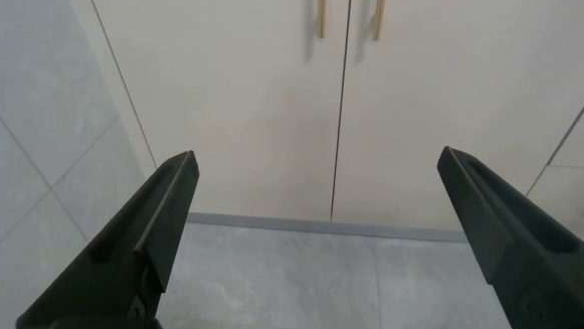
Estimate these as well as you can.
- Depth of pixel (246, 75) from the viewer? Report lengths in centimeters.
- The depth is 55.8 cm.
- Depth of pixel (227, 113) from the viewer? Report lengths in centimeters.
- The depth is 61.1 cm.
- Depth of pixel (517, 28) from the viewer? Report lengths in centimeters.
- The depth is 46.5 cm.
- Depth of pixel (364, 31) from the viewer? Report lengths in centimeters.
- The depth is 49.2 cm.
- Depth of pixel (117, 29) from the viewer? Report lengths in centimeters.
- The depth is 52.7 cm.
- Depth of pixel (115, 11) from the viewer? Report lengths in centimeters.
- The depth is 50.9 cm.
